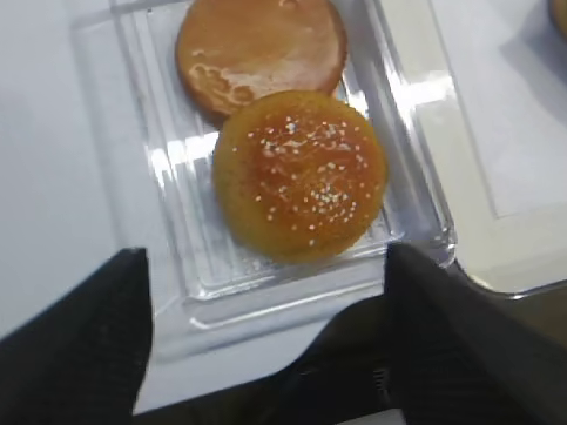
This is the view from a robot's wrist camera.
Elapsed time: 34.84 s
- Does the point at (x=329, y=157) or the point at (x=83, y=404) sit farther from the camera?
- The point at (x=329, y=157).
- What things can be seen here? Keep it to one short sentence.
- There is a clear container, a seeded bun top, a smooth brown round piece, a pale surface and dark gripper fingers.
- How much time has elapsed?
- 34.84 s
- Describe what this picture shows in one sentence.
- A wrist or gripper camera looks down at a clear plastic container holding a seeded bun top and a smooth, round, light brown piece, with dark gripper fingers at the bottom of the view.
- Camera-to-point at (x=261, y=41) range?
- Approx. 31.4 centimetres.
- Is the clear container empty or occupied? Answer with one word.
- Occupied
